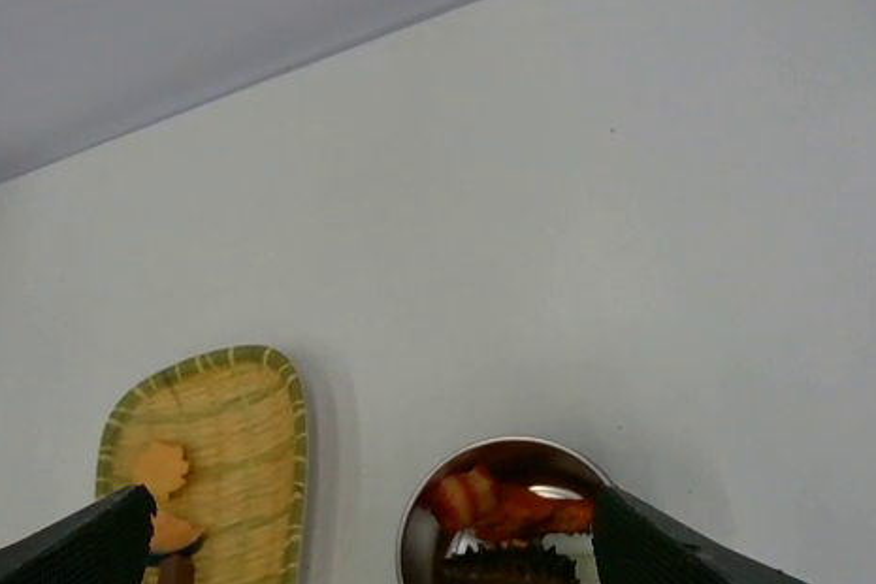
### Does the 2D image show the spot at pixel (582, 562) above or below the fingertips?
below

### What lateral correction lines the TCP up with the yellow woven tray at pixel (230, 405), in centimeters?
left by 10.4 cm

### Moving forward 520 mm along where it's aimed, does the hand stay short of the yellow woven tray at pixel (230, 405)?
nope

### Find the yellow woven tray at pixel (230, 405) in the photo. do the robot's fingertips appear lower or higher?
lower

